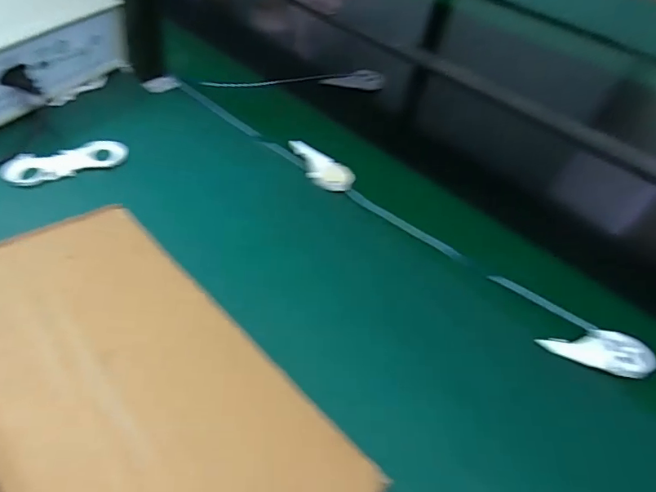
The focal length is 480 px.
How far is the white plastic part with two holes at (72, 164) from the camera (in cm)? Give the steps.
Opposite edges: (0, 175), (129, 152)
True span ≈ 16.0 cm
Apparent span = sqrt((129 - 0)^2 + (175 - 152)^2) = 131 px
Distance = focal length * true span / apparent span = 480 * 16.0 / 131 = 58.6 cm
